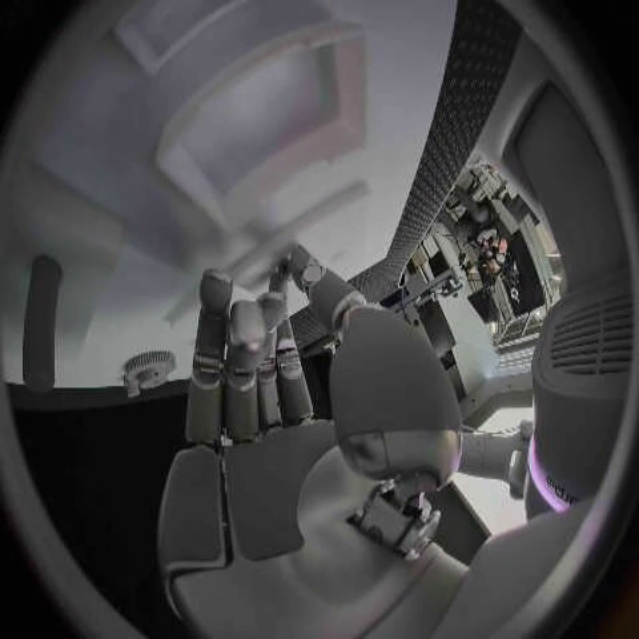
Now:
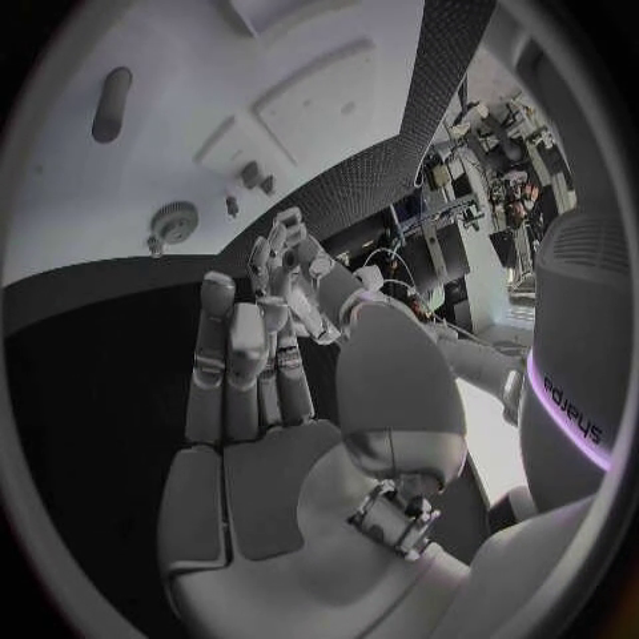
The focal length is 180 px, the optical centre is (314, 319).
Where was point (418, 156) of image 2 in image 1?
[402, 264]
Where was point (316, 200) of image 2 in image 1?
[301, 323]
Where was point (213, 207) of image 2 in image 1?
[193, 350]
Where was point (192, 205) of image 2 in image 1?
[169, 353]
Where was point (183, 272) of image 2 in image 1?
[164, 391]
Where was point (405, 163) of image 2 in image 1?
[390, 274]
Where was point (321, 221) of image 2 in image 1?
[307, 335]
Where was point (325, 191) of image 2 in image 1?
[311, 315]
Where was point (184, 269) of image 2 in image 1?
[165, 389]
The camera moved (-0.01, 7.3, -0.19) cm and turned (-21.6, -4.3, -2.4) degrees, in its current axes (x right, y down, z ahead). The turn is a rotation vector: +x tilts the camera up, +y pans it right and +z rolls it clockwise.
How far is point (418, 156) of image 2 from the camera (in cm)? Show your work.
Match in image 1: (402, 264)
Lens distortion: too large to triangulate
Depth by eye ~ 29.1 cm
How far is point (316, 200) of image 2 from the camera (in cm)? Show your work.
Match in image 1: (301, 323)
Lens distortion: too large to triangulate
Depth by eye ~ 35.5 cm
